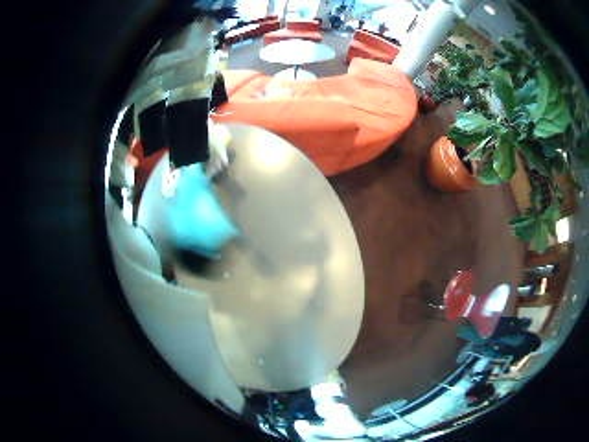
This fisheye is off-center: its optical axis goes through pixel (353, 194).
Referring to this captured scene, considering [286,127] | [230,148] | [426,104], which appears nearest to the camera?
[230,148]

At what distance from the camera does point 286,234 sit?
29.4 cm

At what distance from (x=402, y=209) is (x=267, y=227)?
4.171 feet

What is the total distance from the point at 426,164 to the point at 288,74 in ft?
7.27

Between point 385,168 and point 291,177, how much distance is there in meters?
1.23

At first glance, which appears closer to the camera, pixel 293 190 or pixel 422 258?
pixel 293 190

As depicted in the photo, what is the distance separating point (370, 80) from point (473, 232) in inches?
100.67

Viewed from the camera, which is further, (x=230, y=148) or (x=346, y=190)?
(x=346, y=190)

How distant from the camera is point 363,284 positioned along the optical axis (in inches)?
12.37

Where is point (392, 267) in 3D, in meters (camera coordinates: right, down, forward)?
(0.361, 0.666, 1.137)

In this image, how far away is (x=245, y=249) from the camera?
254mm

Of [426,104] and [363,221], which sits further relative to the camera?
[426,104]

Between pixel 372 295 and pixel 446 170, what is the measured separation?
1340 millimetres

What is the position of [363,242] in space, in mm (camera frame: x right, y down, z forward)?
(87, 404, 1132)

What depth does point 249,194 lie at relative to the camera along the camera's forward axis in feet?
0.96

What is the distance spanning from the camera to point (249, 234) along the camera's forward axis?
0.877 ft

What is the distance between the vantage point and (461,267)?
138.7 cm

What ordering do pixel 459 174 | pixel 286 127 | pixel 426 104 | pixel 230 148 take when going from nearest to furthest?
1. pixel 230 148
2. pixel 286 127
3. pixel 459 174
4. pixel 426 104

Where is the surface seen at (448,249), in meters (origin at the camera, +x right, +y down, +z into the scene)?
(1.150, 0.666, 1.397)

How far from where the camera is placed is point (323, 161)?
85.1cm

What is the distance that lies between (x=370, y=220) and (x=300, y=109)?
987 mm

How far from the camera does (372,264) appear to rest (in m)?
1.09

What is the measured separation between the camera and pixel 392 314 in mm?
993
